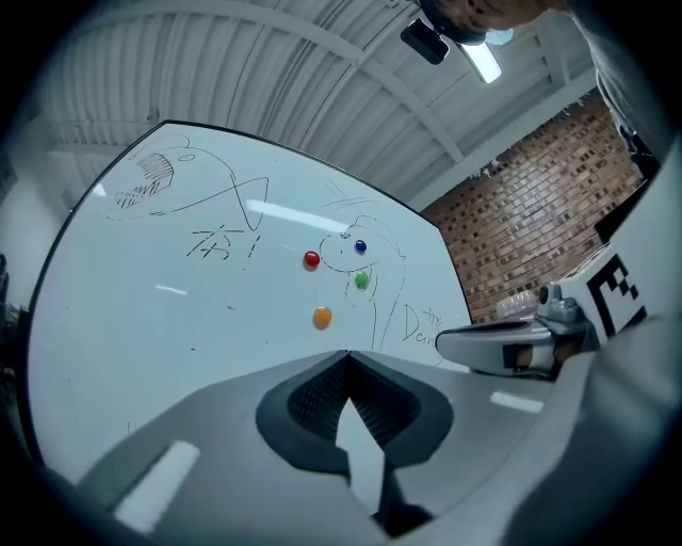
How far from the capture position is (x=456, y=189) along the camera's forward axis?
126.2cm

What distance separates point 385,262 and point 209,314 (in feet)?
1.172

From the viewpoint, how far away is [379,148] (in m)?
1.365

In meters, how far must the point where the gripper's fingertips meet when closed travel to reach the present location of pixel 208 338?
0.179

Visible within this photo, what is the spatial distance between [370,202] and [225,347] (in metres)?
0.501

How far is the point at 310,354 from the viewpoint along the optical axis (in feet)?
0.690

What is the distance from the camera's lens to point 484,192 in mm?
1037

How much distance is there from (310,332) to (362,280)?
5.55 inches

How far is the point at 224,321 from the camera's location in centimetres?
17.0

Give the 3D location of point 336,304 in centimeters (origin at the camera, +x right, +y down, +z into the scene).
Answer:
(-1.4, 5.5, 26.8)

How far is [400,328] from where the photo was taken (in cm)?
32.3

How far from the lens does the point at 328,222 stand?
0.342 meters

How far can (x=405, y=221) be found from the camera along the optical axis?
55.9 centimetres

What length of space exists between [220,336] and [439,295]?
0.559 m

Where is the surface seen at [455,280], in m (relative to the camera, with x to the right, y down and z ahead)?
(0.476, 0.039, 0.610)

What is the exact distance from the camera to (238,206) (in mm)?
241

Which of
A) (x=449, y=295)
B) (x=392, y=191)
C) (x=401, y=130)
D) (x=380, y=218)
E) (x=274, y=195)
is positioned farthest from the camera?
(x=392, y=191)

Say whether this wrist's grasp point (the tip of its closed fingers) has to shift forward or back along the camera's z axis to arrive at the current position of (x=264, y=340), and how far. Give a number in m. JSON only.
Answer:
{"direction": "forward", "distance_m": 0.078}

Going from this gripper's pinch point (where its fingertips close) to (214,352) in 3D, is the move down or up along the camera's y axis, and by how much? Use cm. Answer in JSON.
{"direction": "down", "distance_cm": 4.3}

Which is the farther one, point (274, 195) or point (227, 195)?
point (274, 195)

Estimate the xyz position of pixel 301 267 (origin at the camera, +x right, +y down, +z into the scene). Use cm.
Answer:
(-7.2, -0.8, 26.2)

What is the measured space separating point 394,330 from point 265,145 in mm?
564

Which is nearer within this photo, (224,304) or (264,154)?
(224,304)

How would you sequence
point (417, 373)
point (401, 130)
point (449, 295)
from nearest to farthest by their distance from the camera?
point (417, 373) < point (449, 295) < point (401, 130)

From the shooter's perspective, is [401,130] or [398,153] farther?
[398,153]

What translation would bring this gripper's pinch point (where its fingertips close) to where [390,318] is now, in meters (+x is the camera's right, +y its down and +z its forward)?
(0.088, 0.043, 0.211)

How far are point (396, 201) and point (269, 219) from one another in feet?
1.702
